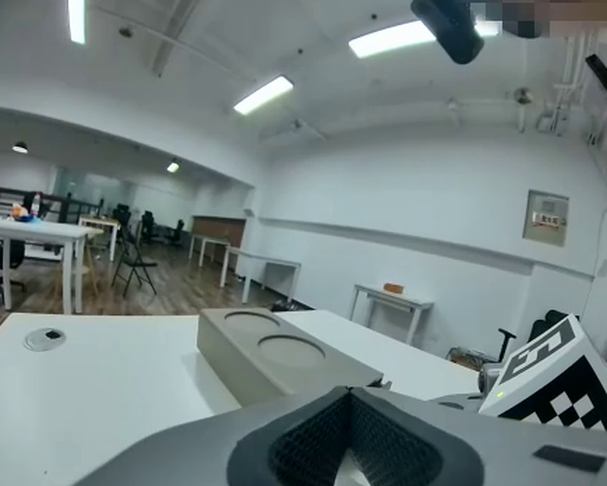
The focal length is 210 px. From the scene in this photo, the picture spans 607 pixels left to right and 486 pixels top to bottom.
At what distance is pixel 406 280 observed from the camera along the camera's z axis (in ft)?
7.699

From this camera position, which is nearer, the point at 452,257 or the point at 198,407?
the point at 198,407

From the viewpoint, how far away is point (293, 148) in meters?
4.426

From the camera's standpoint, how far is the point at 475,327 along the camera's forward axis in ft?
5.439

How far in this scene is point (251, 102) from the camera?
2.837 m

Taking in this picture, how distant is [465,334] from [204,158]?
5.058 metres

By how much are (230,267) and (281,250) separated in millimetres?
1850

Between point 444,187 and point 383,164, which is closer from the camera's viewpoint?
point 444,187

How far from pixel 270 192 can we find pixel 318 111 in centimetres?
193.3

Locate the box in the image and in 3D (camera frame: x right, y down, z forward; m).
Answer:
[267, 348], at (-0.043, 0.114, 0.216)

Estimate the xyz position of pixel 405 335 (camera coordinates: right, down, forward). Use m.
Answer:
(1.214, 1.105, 2.173)

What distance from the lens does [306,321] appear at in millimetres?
540

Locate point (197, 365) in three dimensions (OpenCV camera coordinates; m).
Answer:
(-0.152, 0.158, 0.250)

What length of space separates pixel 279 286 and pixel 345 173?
230.5 cm

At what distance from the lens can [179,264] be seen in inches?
184.82

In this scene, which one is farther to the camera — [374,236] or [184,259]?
[184,259]

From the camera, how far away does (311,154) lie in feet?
13.035

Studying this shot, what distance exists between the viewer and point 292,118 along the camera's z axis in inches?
150.18
